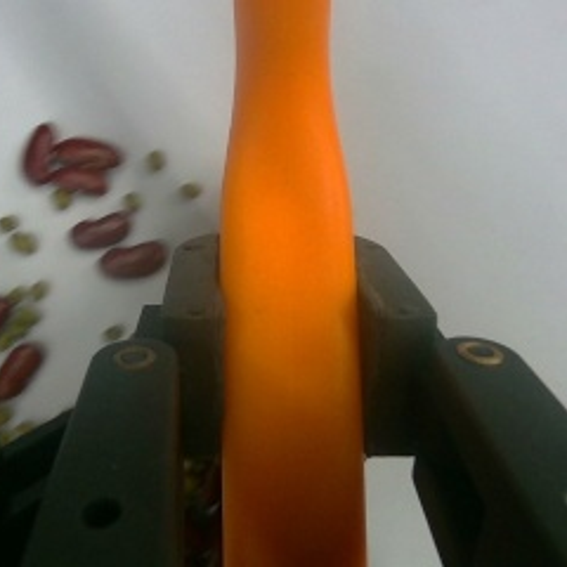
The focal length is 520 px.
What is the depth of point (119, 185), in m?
0.141
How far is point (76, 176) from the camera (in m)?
0.137
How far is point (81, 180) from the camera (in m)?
0.137
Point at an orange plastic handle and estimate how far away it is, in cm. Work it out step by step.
Position in the image: (291, 442)
Edge pixels: (220, 285), (354, 281)
Size in the image = sqrt((354 - 220)^2 + (285 - 281)^2) = 134 px
Physical size: about 2.1 cm
Distance = focal length * physical size / size in the image = 520 * 2.1 / 134 = 8.1 cm
